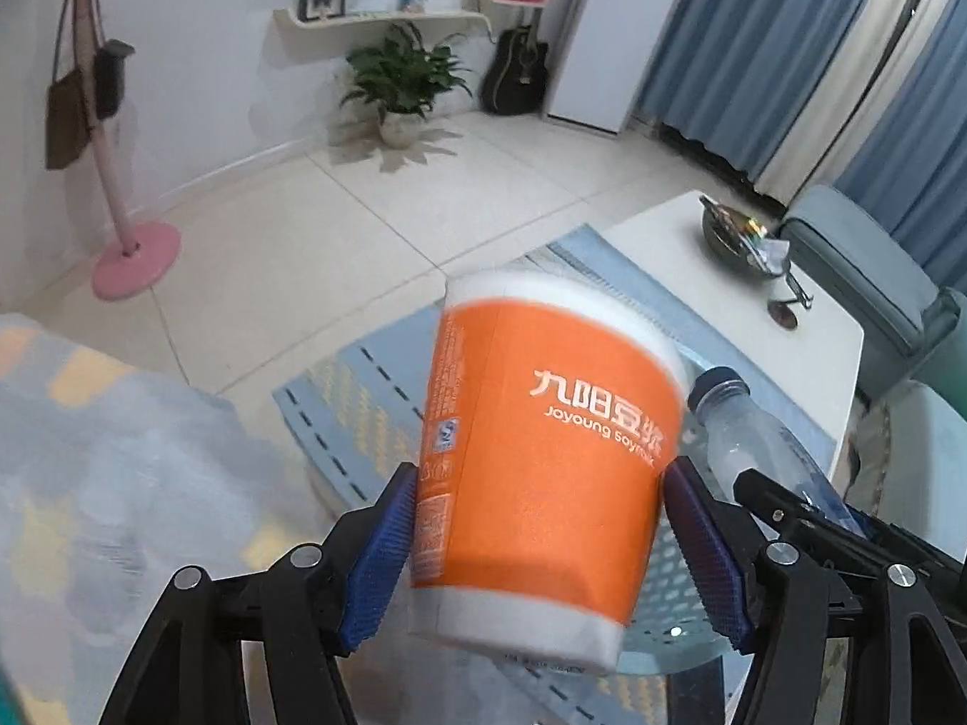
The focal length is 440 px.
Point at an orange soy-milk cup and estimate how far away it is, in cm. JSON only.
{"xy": [553, 421], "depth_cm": 10.1}
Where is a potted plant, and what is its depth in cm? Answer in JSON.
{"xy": [398, 76], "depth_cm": 135.0}
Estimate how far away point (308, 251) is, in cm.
116.3
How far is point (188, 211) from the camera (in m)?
1.108
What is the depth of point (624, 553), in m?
0.099
